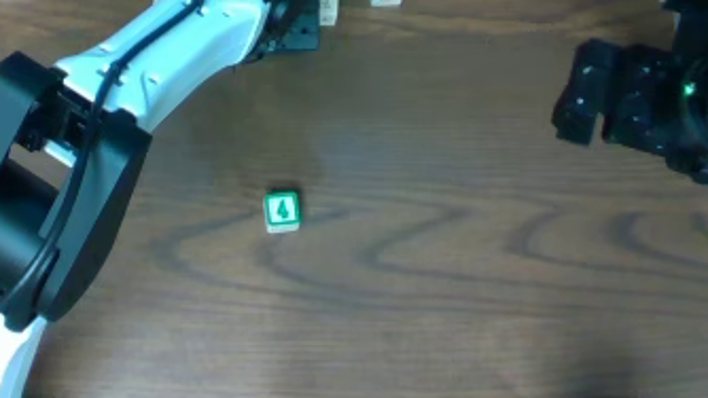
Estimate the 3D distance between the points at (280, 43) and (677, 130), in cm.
36.4
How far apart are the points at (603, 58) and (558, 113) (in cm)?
6.8
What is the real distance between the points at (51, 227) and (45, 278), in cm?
2.8
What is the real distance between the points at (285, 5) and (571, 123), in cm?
20.7
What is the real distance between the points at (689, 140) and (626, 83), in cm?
5.1
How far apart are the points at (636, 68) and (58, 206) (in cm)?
36.2
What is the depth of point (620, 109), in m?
0.60
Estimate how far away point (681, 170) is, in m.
0.61
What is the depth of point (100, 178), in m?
0.50
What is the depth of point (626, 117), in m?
0.60
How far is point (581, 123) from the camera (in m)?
0.62
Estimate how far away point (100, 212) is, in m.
0.50
